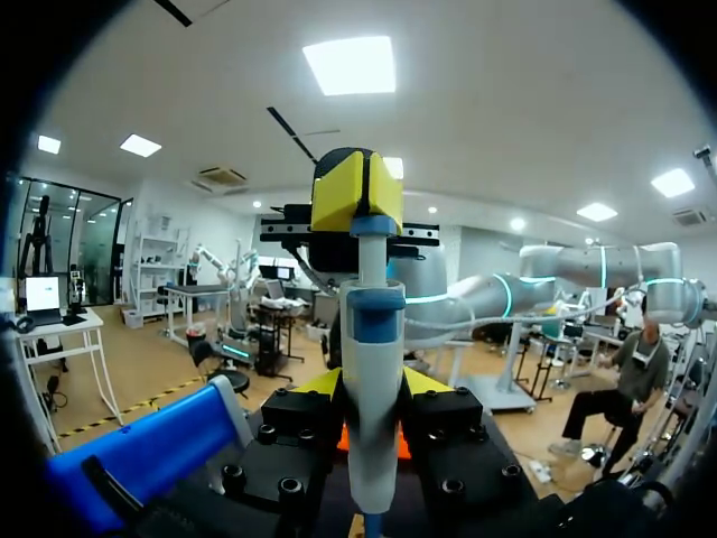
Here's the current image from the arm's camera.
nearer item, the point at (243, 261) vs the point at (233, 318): The point at (233, 318)
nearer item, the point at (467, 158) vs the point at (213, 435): The point at (213, 435)
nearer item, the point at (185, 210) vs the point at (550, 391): The point at (550, 391)
